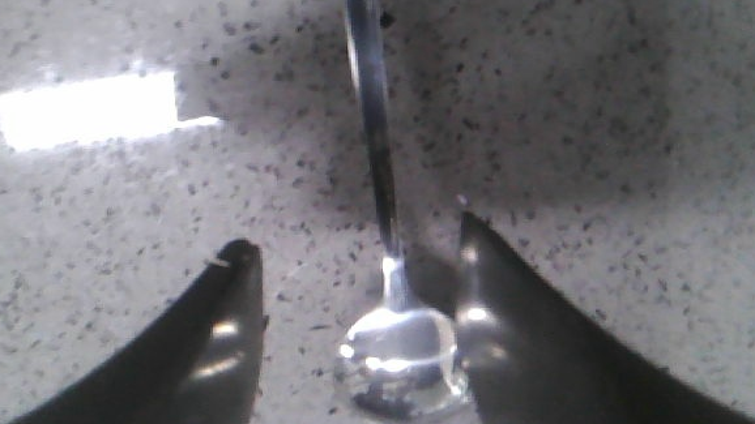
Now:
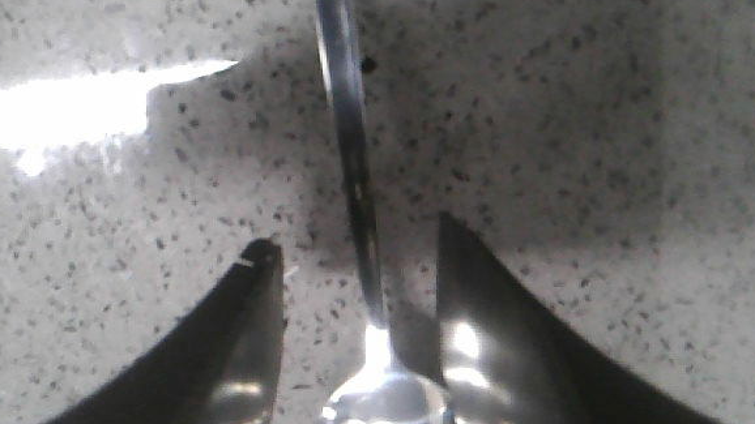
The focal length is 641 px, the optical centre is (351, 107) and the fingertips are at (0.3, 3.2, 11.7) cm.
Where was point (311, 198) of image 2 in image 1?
[332, 146]
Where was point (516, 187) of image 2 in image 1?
[522, 135]
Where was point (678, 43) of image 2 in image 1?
out of view
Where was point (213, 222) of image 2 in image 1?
[241, 169]
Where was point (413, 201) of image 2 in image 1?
[426, 149]
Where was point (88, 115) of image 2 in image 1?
[126, 68]
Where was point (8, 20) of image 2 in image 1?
out of view
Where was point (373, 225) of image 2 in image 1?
[390, 175]
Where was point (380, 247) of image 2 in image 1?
[396, 194]
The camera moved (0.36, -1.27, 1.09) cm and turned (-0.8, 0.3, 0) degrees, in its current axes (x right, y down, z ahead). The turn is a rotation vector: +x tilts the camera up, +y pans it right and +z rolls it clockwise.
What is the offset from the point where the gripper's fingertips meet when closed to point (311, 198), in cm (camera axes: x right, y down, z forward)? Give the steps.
Same point in image 1: (332, 146)
Lens distortion: small
With the camera's turn undone = (332, 146) rotated by (0.8, -0.3, 0) degrees = (329, 137)
Parallax in y = 137 - 198 = -61 px
Pixels from centre = 137 - 107 = 30 px
Depth = (focal length * move down - pixels from centre * move ahead) / parallax = (641 * (-1.27) - 30 * 1.09) / (-61) = (-814.07 - 32.7) / (-61) = -846.77 / (-61) = 13.9 cm
Right of the camera = (x - centre x) * depth / focal length = (311 - 351) * 13.9 / 641 = -0.9 cm
Down from the camera = (y - centre y) * depth / focal length = (198 - 107) * 13.9 / 641 = 2.0 cm
Offset = (right, down, depth) - fingertips = (-0.9, 2.0, 13.9) - (0.3, 3.2, 11.7) = (-1.2, -1.2, 2.2) cm
Would the fingertips close on that exact spot? no
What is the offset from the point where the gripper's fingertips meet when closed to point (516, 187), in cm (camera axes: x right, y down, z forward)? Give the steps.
Same point in image 1: (522, 135)
Lens distortion: small
With the camera's turn undone = (522, 135) rotated by (0.8, -0.3, 0) degrees = (518, 126)
Parallax in y = 126 - 187 = -61 px
Pixels from centre = 126 - 107 = 19 px
Depth = (focal length * move down - pixels from centre * move ahead) / parallax = (641 * (-1.27) - 19 * 1.09) / (-61) = (-814.07 - 20.71) / (-61) = -834.78 / (-61) = 13.7 cm
Right of the camera = (x - centre x) * depth / focal length = (516 - 351) * 13.7 / 641 = 3.5 cm
Down from the camera = (y - centre y) * depth / focal length = (187 - 107) * 13.7 / 641 = 1.7 cm
Offset = (right, down, depth) - fingertips = (3.5, 1.7, 13.7) - (0.3, 3.2, 11.7) = (3.2, -1.5, 2.0) cm
Would the fingertips close on that exact spot? no
